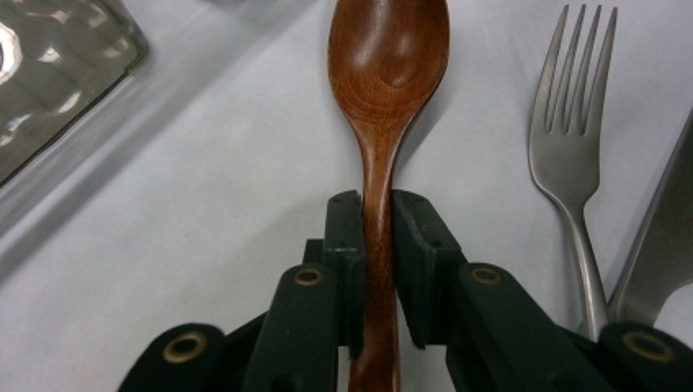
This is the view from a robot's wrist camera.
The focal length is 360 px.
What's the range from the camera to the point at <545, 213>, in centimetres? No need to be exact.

12

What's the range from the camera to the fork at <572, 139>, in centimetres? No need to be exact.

12

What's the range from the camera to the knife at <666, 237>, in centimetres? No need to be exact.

12

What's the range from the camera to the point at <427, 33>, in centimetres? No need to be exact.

10

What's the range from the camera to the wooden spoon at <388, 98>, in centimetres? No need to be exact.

10

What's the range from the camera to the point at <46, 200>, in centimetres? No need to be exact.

11

